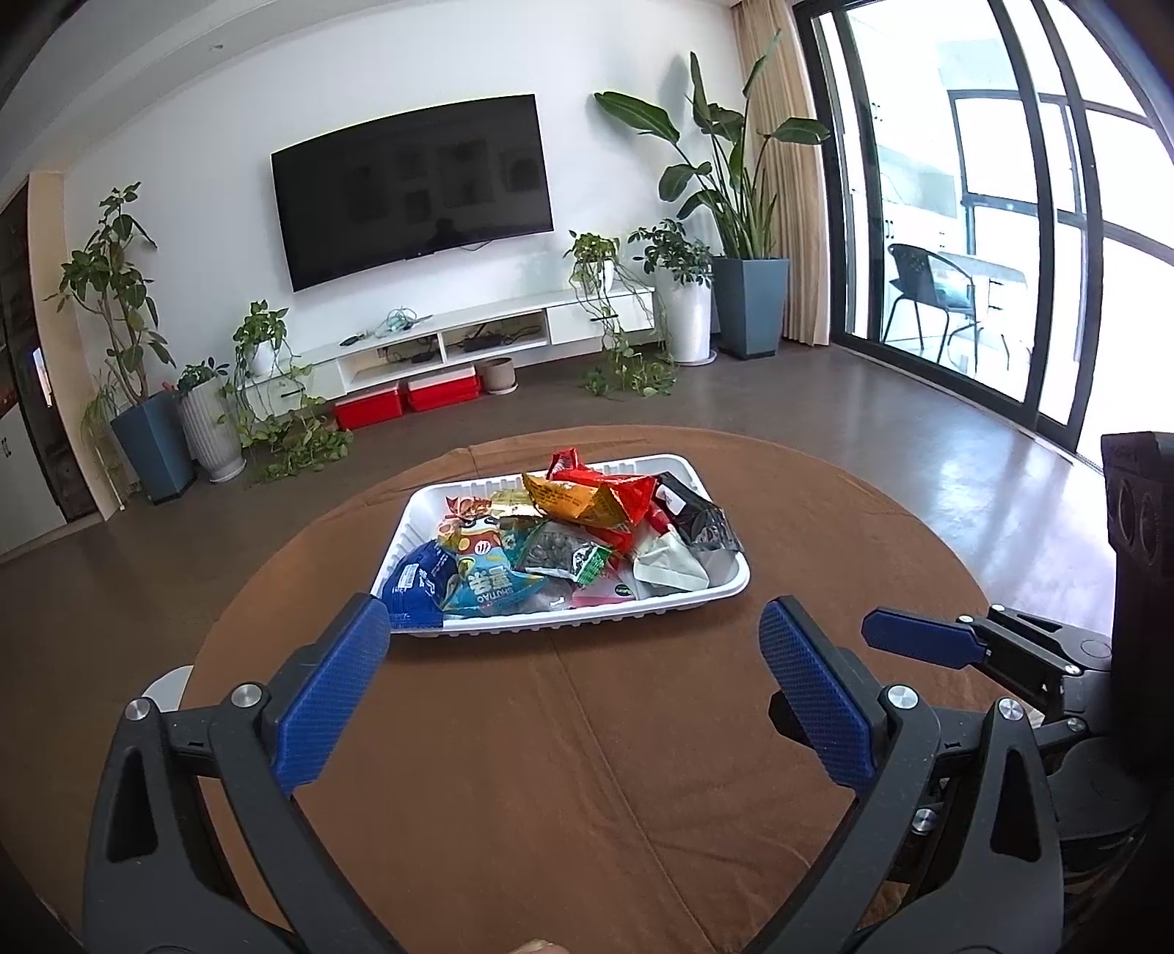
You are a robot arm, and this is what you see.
Is the black snack bag @ (703, 525) thinner than 2 centimeters in width? Return a boolean. -> false
Could you work out how the white tray @ (727, 568) must move to reach the black snack bag @ (703, 525), in terms of the camera's left/right, up/down and forward/back? I need it in cm. Positive means left and down and forward. -> +1.4, -3.3, +2.7
